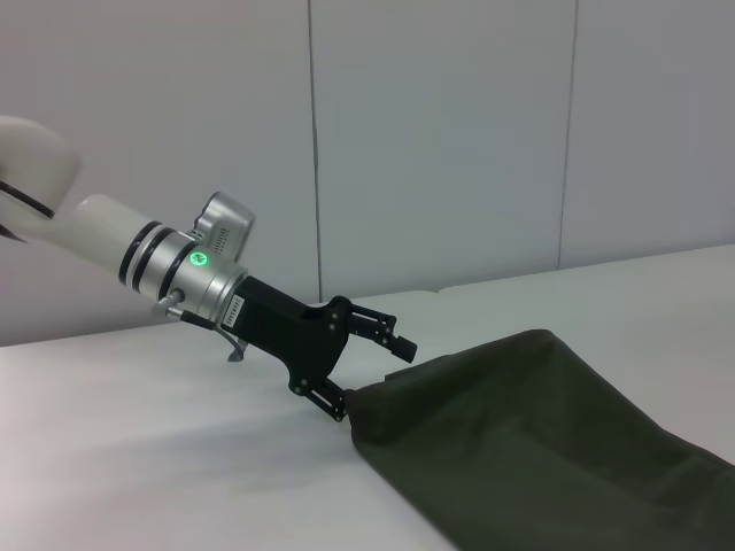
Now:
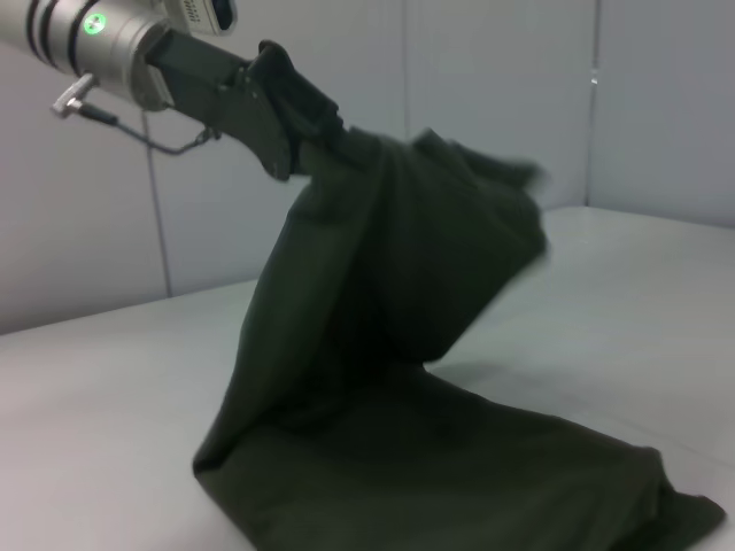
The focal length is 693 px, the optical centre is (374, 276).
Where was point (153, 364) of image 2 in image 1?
hidden
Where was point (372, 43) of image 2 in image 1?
[541, 65]
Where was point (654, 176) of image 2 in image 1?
out of view
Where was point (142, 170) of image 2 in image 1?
[309, 180]
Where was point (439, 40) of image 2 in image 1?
[611, 65]
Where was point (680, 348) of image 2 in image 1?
out of view
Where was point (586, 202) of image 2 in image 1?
out of view
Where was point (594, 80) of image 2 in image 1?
out of view
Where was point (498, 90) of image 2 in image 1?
[670, 117]
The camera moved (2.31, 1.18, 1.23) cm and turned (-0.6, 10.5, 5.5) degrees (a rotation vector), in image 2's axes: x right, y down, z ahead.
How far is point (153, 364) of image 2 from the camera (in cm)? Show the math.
Same point in image 1: hidden, so can't triangulate
Estimated depth ~ 67.7 cm
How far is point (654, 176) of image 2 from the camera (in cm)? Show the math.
Same point in image 1: out of view, so can't triangulate
Estimated depth ~ 112.7 cm
